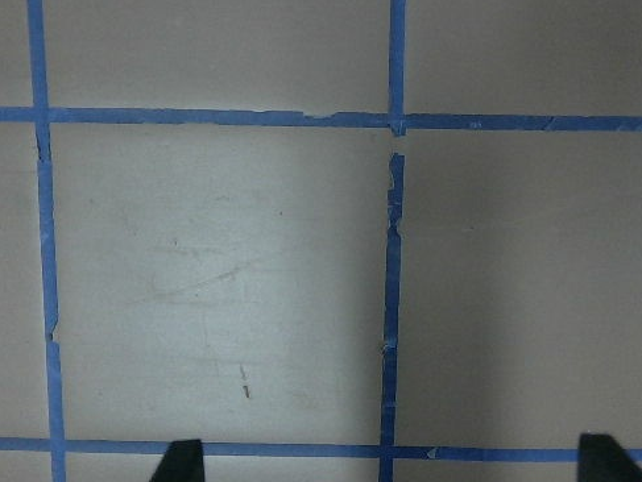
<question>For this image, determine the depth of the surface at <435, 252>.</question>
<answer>0.424 m</answer>
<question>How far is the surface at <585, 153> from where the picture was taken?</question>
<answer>0.410 m</answer>
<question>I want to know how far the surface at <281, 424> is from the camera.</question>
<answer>0.449 m</answer>
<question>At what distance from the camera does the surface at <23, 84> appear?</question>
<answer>0.414 m</answer>
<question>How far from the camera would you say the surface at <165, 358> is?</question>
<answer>0.444 m</answer>
